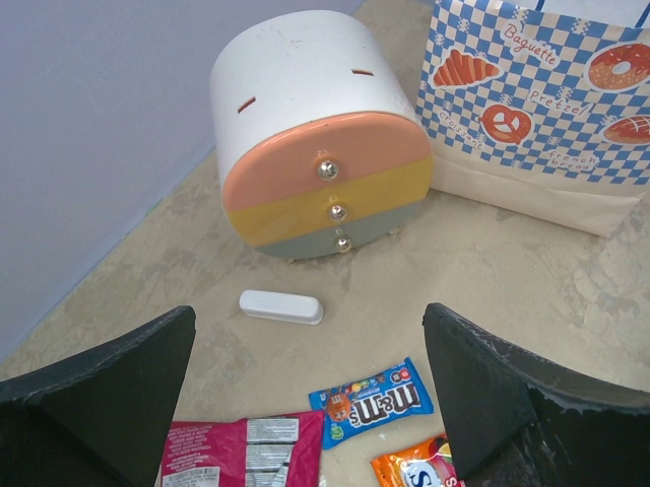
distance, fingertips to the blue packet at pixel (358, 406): 34.2 centimeters.
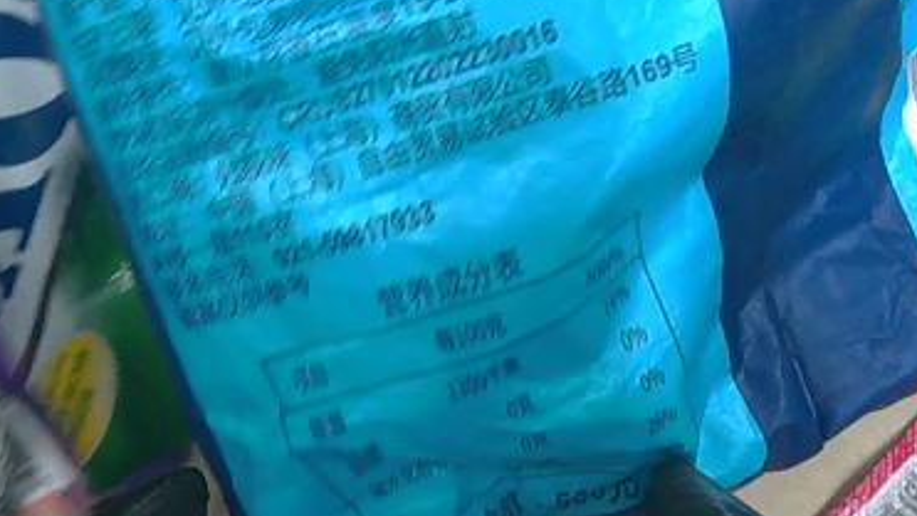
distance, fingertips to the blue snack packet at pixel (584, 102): 6.7 centimeters.
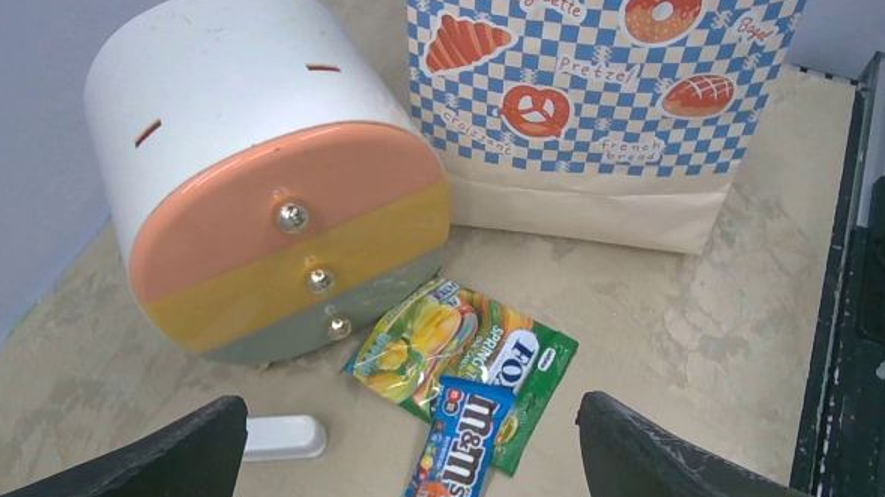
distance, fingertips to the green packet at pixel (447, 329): 36.5 centimeters.
